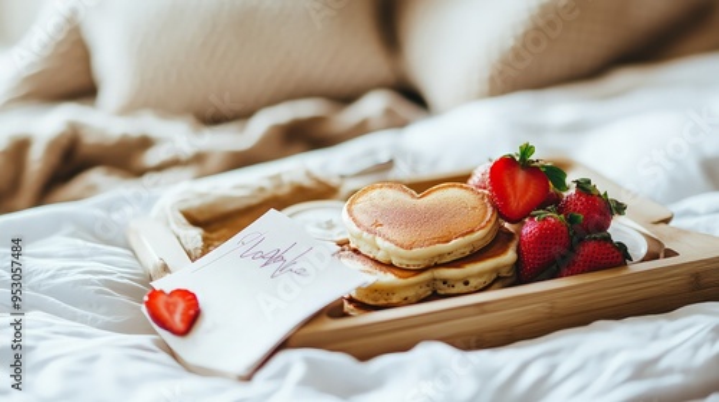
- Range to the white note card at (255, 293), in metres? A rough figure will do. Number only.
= 0.69
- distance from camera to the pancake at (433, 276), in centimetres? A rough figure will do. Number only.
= 70
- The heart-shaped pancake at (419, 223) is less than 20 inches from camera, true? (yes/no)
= No
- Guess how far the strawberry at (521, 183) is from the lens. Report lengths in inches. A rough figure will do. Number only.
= 29
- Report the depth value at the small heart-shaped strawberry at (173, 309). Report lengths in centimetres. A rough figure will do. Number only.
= 68
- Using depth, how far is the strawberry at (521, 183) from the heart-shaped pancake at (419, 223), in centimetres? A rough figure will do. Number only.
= 7
